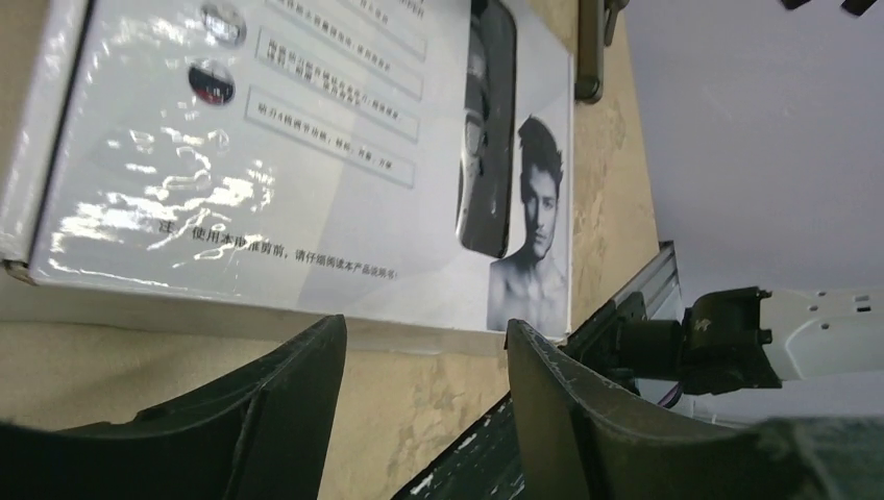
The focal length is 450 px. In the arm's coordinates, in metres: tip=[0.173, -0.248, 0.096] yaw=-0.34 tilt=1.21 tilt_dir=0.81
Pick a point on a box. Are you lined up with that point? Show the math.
Box: pixel (311, 171)
Going straight down, the gripper lands at: (370, 328)
Offset right in the picture ≈ -0.030 m
Offset up in the picture ≈ 0.052 m
Picture right, in the arm's axes = (cos(yaw), sin(yaw)) = (cos(-0.34), sin(-0.34)) = (0.943, -0.333)
Picture up, in the arm's axes = (-sin(yaw), cos(yaw)) = (0.333, 0.943)
Move = offset right × picture right + offset up × picture up = -0.030 × (0.943, -0.333) + 0.052 × (0.333, 0.943) = (-0.011, 0.059) m
Goal = tip + move = (0.173, -0.248) + (-0.011, 0.059) = (0.162, -0.189) m
Length of the move = √((-0.011)² + 0.059²) = 0.060 m
Lined up (within 0.02 m)? 0.060 ≥ 0.02, so no
